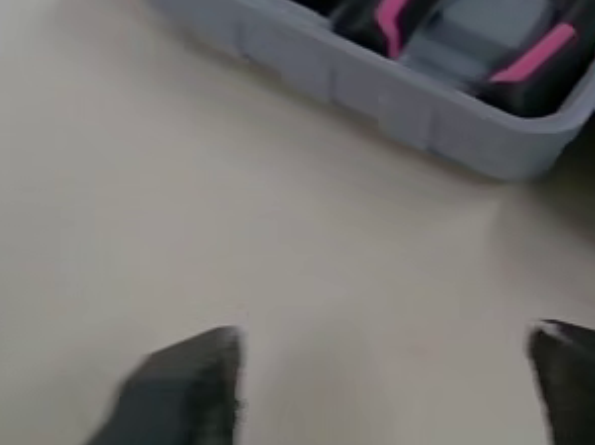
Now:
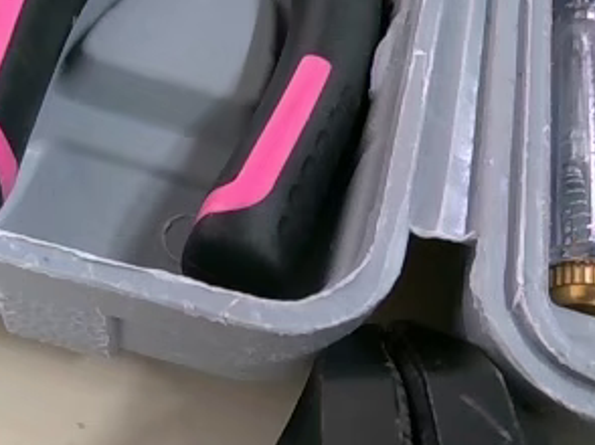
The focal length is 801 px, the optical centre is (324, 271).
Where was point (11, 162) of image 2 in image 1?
[397, 51]
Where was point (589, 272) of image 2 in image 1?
out of view
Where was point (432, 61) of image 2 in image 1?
out of view
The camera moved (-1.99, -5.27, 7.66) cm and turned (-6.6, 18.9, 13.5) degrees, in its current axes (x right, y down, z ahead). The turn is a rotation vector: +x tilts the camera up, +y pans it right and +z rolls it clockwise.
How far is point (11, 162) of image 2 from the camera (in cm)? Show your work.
Match in image 1: (397, 51)
Lens distortion: small
Corrected for the turn = (397, 51) rotated by (6.6, -18.9, -13.5) degrees = (58, -41)
Shift in y = -41 - 162 = -203 px
Pixels from centre = -41 - 271 = -312 px
Depth = (focal length × move down - pixels from centre × move ahead) / shift = (801 × (-5.27) - (-312) × 7.66) / (-203) = (-4221.27 - (-2389.92)) / (-203) = -1831.35 / (-203) = 9.0 cm
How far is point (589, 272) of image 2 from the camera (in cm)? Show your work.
Match in image 1: out of view, so can't triangulate
Depth by eye ≈ 9.3 cm
